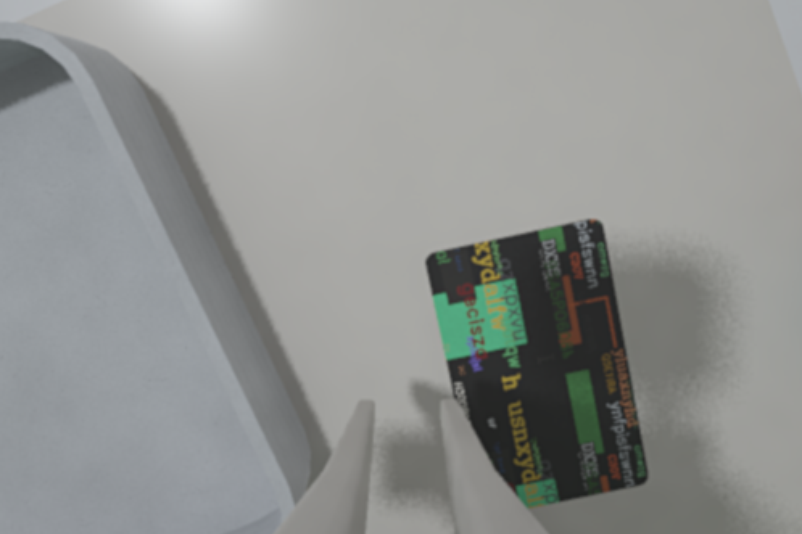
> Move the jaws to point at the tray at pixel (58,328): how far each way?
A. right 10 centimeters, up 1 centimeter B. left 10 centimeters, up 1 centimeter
B
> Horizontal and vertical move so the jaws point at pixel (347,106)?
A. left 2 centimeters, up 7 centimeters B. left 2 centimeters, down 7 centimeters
A
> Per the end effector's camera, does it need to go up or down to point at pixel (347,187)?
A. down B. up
B
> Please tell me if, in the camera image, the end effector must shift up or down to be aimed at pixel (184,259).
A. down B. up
B
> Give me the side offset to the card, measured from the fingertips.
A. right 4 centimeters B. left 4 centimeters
A
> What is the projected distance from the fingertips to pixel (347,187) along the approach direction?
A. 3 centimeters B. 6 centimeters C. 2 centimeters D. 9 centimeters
A
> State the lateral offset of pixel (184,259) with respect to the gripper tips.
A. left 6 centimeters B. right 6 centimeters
A
